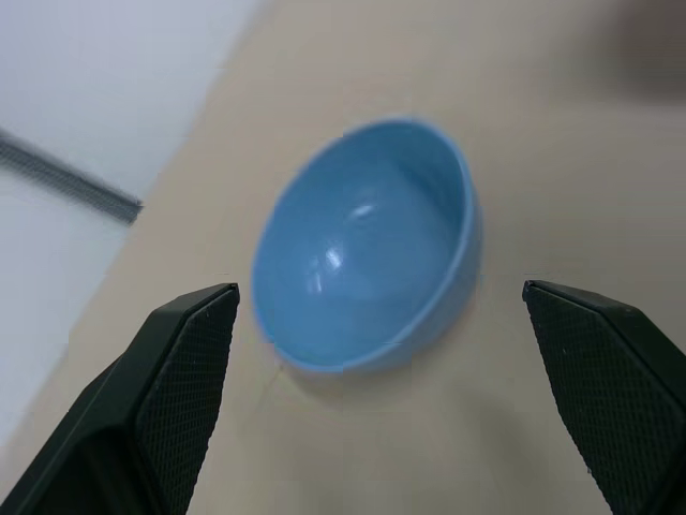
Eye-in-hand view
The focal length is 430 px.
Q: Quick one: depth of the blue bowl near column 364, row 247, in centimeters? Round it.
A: The depth is 26 cm.
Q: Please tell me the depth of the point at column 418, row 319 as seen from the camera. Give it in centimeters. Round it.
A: Roughly 19 cm.
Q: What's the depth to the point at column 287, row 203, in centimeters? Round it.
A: About 27 cm.
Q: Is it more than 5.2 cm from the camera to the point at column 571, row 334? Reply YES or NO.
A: YES.
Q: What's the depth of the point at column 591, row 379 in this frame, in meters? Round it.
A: Its depth is about 0.08 m.
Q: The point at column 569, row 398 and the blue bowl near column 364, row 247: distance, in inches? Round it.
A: Best guess: 7 in.
